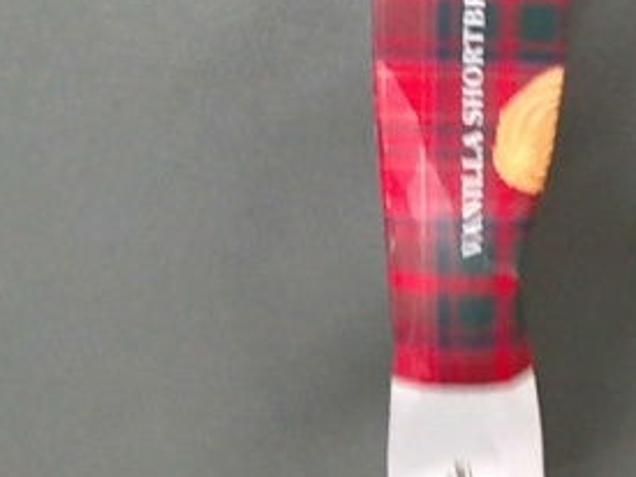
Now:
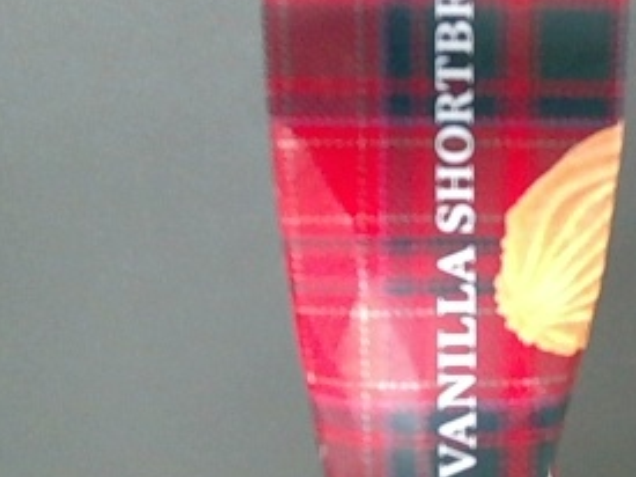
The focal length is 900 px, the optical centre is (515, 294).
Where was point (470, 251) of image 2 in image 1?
moved
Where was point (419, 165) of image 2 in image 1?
moved
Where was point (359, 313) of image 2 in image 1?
moved
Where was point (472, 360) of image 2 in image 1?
moved
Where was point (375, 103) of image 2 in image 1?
moved
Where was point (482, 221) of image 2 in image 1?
moved
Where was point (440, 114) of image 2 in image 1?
moved
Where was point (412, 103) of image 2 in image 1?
moved
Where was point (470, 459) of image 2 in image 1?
moved
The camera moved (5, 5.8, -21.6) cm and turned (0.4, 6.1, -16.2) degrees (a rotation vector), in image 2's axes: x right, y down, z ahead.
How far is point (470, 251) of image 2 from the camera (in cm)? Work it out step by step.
Match in image 1: it moved, so can't triangulate
Depth by eye: about 10.4 cm
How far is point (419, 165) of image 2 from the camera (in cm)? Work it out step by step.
Match in image 1: it moved, so can't triangulate
Depth by eye: about 10.0 cm
